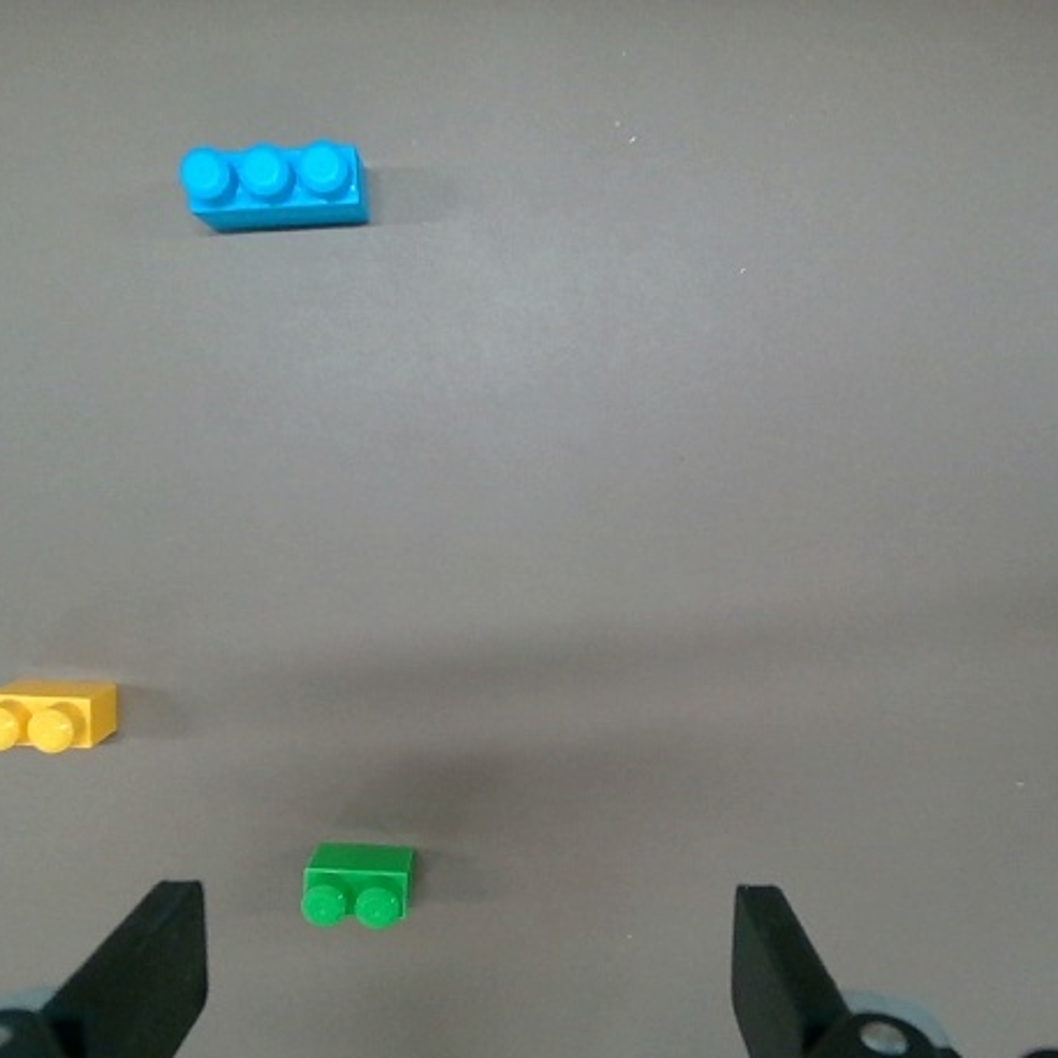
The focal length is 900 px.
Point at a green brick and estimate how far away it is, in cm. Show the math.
Location: (362, 880)
Endpoints: (304, 885), (410, 885)
Span in the image = 410 - 304 = 106 px
Actual span ≈ 6.4 cm
Depth = focal length × actual span / span in the image = 900 × 6.4 / 106 = 54.3 cm
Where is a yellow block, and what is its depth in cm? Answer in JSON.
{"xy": [56, 716], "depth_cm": 51.6}
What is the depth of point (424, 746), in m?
0.575
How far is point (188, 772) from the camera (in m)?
0.573
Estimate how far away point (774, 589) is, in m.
0.569
